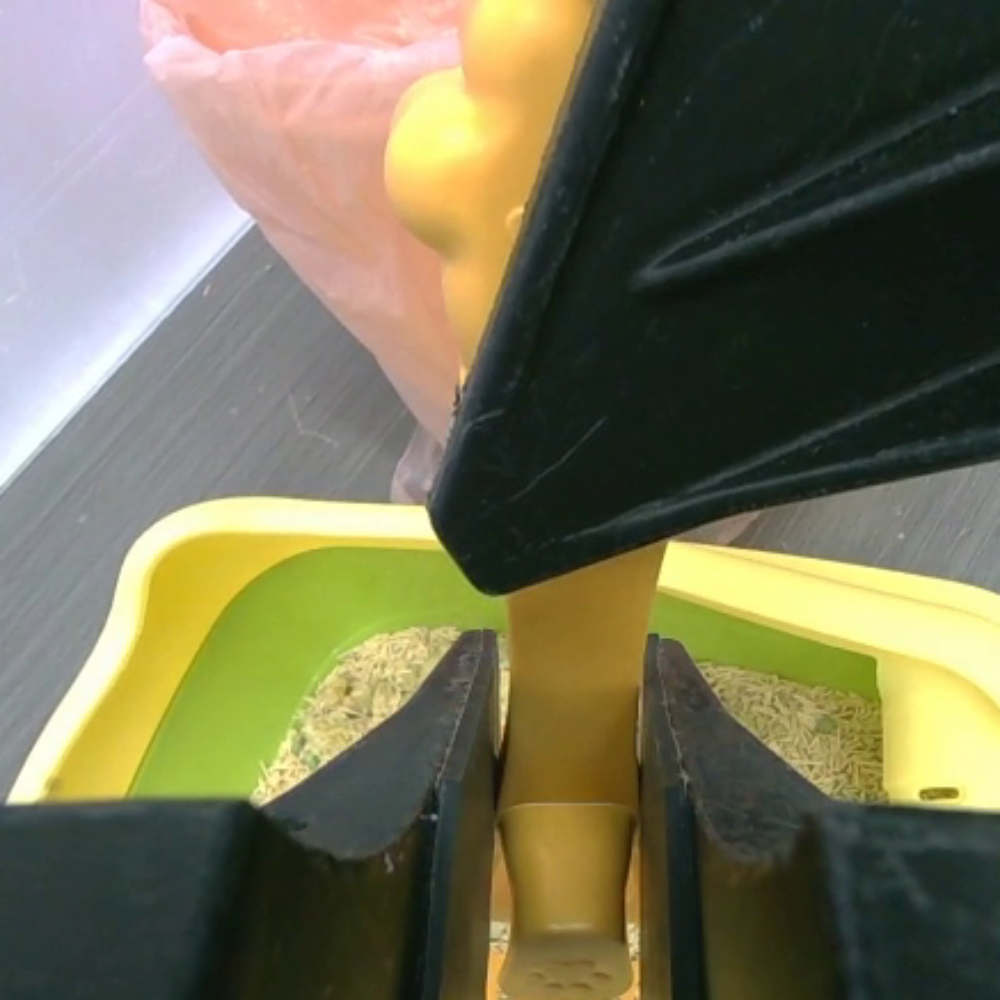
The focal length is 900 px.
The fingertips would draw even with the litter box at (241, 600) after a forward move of 0.139 meters.
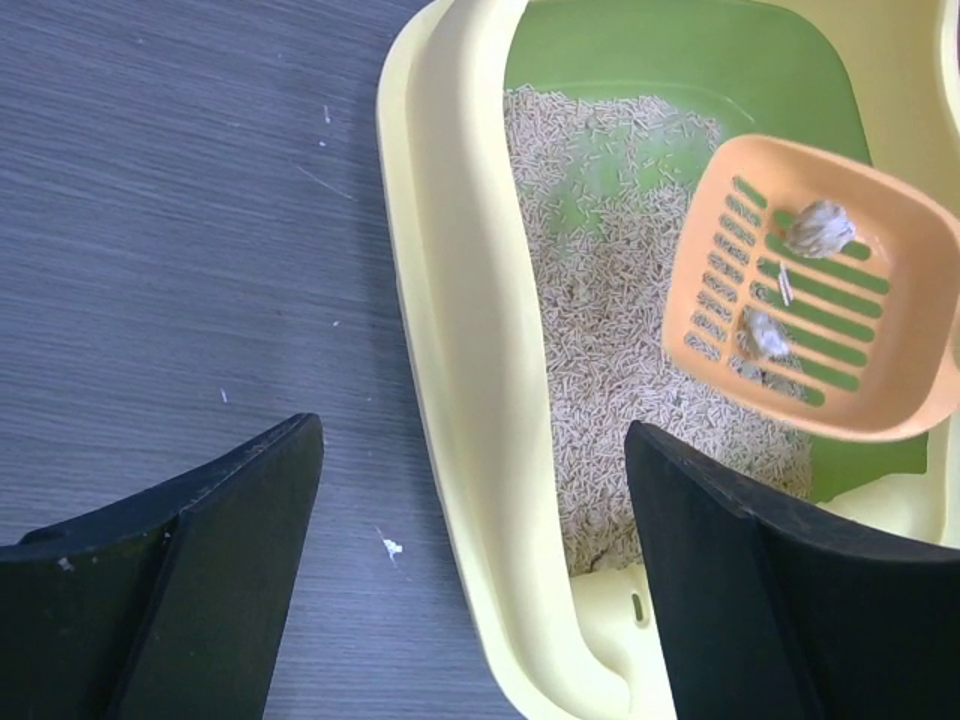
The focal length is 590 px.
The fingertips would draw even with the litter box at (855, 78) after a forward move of 0.219 meters.
